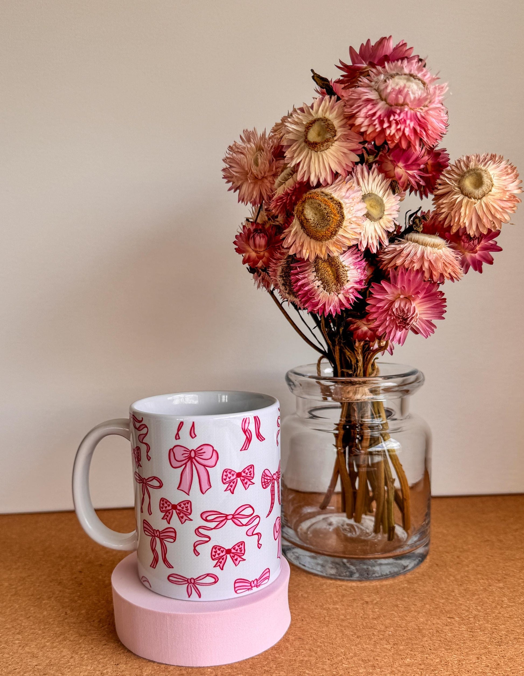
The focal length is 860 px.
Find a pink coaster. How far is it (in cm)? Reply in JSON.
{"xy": [197, 621], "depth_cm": 44.4}
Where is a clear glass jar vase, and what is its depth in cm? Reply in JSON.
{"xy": [356, 473], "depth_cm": 54.5}
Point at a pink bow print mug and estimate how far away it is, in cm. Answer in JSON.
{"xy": [196, 493], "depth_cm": 45.2}
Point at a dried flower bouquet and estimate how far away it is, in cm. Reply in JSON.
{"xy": [364, 236], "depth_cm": 47.5}
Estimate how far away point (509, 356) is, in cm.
68.8
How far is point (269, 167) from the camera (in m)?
0.511
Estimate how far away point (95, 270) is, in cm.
65.0
